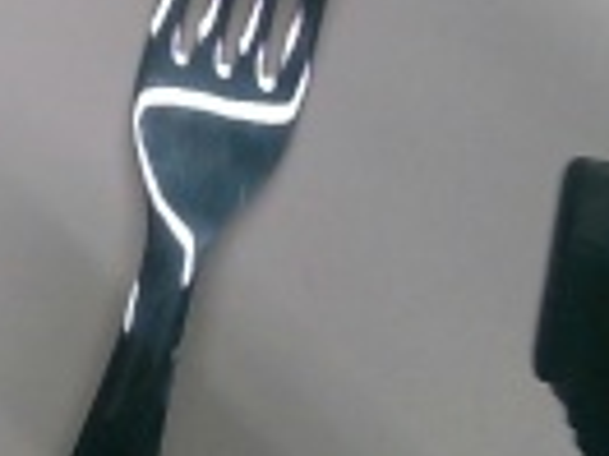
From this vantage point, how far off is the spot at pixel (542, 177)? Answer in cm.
Depth: 15.9 centimetres.
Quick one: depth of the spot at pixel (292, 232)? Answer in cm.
15.2 centimetres.
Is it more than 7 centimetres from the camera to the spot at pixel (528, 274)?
Yep
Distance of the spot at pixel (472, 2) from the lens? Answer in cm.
That's 16.0 centimetres.
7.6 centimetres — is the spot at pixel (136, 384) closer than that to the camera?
Nope
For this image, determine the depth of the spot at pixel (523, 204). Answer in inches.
6.2 inches.
